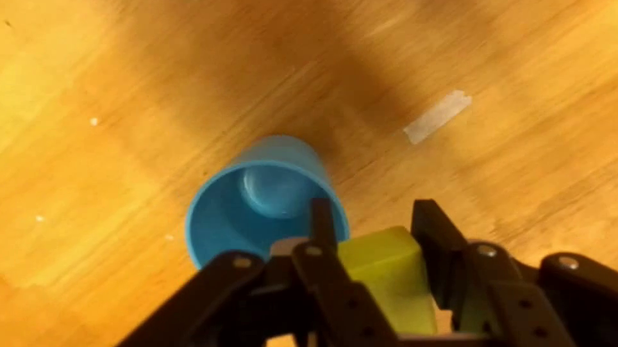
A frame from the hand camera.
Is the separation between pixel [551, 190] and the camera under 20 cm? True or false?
False.
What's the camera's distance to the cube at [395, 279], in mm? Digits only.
143
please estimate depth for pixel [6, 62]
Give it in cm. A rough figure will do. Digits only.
28
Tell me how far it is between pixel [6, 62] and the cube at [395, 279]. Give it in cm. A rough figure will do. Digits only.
26
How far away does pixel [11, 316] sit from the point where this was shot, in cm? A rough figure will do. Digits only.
34
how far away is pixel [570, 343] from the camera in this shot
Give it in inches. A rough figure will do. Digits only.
3
